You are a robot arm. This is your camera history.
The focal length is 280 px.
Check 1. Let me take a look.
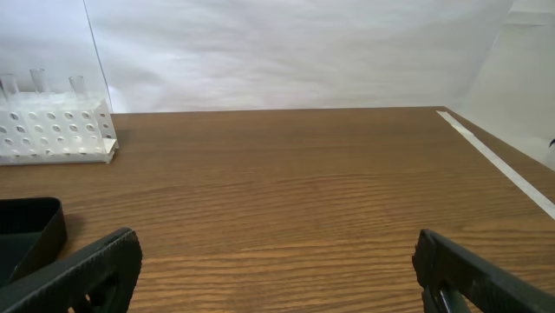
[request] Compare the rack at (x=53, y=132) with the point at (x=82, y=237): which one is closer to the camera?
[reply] The point at (x=82, y=237)
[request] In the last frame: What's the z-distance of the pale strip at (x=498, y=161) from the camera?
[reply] Around 0.504m
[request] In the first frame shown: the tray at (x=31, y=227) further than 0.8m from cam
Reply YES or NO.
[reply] NO
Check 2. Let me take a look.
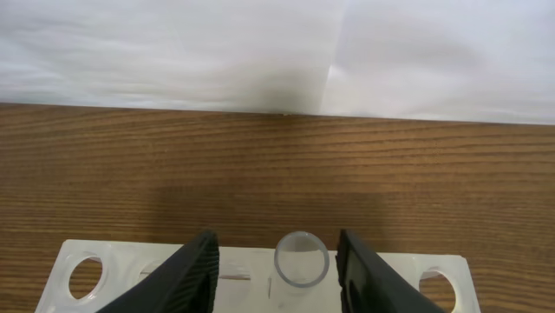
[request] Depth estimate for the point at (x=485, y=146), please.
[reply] Around 0.259m
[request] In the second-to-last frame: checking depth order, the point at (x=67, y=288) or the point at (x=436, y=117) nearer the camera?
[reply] The point at (x=67, y=288)
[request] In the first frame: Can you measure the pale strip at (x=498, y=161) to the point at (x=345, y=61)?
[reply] Around 0.345m
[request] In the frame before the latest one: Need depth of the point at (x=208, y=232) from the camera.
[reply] Around 0.326m
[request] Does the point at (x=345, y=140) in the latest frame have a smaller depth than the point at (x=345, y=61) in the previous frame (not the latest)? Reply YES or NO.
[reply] YES
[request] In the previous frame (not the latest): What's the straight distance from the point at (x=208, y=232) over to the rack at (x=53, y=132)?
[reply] Around 0.273m
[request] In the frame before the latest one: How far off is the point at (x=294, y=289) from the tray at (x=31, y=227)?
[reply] Around 0.291m
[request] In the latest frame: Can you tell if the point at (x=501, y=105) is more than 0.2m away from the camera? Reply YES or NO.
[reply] YES
